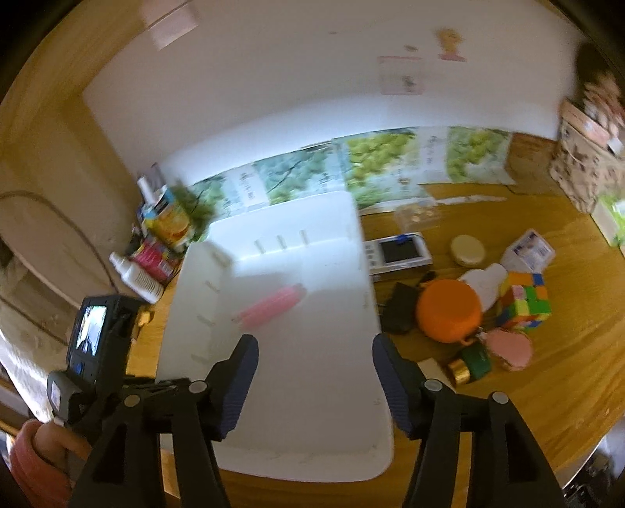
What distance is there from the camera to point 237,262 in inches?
15.51

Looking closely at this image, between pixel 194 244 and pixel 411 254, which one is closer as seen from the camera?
pixel 411 254

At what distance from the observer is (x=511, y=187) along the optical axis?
13.45 inches

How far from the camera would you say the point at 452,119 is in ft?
1.02

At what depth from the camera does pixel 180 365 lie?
0.818ft

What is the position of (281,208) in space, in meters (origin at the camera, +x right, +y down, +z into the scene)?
(-0.047, -0.091, 0.317)

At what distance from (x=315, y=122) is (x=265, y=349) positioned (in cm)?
35.7

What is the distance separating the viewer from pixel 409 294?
268 millimetres

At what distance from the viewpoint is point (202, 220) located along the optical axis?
1.636 feet

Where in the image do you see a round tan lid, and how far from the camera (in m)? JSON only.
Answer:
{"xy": [467, 250], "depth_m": 0.286}

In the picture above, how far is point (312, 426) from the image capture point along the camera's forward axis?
8.97 inches

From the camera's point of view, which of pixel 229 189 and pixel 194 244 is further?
pixel 229 189

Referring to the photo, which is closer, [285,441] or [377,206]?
[285,441]

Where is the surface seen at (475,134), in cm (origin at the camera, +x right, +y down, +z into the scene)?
(30.1, -26.5, 32.4)

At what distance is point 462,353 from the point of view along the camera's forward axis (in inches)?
7.91

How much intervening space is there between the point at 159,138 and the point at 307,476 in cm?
54.1

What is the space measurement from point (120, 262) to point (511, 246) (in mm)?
616

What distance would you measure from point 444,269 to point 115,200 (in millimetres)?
586

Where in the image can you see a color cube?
(525,299)
